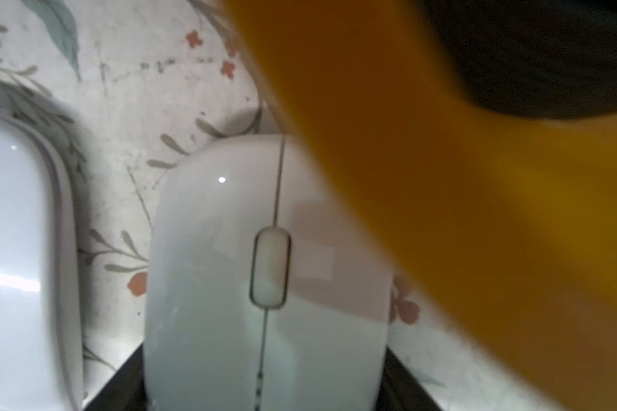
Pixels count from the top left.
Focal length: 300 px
What is the distance that the fingertips are from the pale mouse seen at (267, 289) in cm?
4.0
